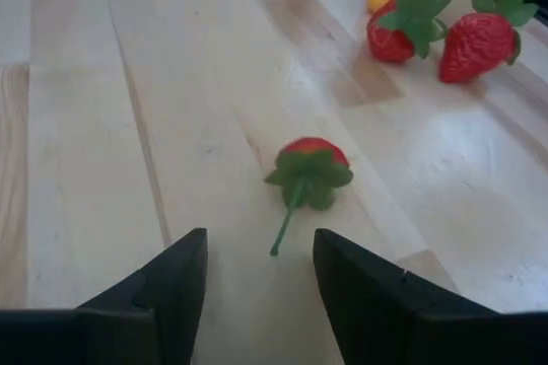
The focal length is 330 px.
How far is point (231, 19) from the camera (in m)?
0.20
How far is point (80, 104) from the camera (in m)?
0.15
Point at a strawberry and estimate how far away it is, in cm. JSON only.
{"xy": [482, 41], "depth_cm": 15.9}
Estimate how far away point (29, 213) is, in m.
0.12
